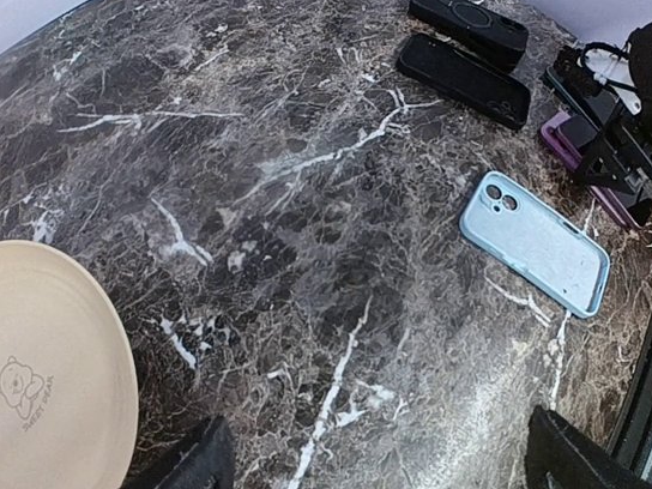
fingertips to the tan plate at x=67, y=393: 23 cm.
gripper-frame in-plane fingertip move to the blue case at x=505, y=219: Right 11 cm and down 5 cm.
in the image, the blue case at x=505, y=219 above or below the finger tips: Above.
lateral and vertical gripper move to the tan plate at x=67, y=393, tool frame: Left 20 cm and down 9 cm.
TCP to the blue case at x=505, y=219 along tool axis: 26 cm.
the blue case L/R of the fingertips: Right.
